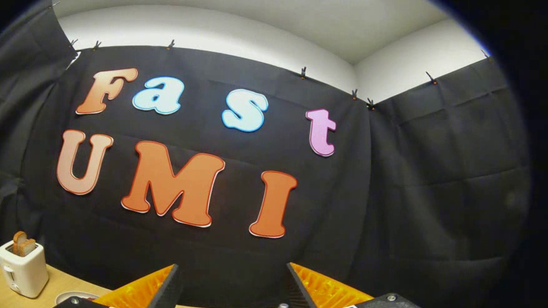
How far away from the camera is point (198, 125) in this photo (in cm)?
78.3

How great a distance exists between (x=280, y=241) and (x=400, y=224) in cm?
55.9

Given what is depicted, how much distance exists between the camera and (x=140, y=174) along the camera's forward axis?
2.106 ft

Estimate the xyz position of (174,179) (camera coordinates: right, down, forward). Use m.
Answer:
(-0.364, 0.103, 0.683)

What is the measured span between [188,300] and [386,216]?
38.51 inches

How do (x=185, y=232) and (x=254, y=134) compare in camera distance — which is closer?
(x=185, y=232)

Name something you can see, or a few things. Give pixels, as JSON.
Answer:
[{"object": "light plate", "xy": [75, 293]}, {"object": "white toaster", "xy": [22, 267]}]

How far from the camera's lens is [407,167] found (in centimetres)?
83.5

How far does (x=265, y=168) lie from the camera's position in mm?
828

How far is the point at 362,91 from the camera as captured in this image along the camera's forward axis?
1.933 meters

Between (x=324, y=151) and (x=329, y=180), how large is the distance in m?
0.158

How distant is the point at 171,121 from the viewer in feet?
2.452

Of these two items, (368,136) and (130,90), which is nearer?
(130,90)

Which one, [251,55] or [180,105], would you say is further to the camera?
[251,55]

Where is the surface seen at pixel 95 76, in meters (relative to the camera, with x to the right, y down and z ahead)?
(-0.839, -0.510, 0.663)

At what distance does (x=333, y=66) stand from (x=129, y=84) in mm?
1879

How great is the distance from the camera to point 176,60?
86.1cm

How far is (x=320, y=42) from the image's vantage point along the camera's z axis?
6.332 feet
